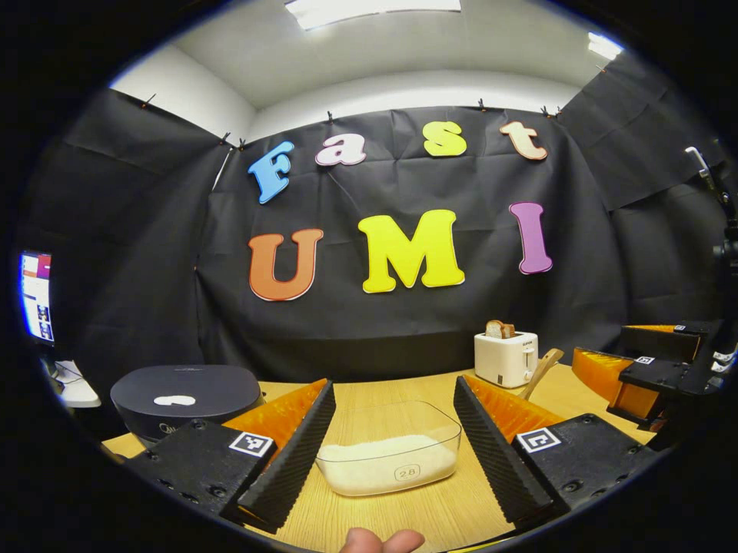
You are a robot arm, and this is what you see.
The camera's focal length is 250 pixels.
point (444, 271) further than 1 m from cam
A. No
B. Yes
A

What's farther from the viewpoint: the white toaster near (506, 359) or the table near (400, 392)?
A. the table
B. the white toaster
A

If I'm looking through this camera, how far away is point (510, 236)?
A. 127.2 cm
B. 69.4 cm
B

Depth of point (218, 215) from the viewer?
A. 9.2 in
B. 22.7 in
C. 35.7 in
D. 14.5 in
C

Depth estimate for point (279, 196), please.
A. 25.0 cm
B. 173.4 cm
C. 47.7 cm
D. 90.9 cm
D

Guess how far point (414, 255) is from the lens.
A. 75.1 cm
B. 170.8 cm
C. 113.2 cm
A

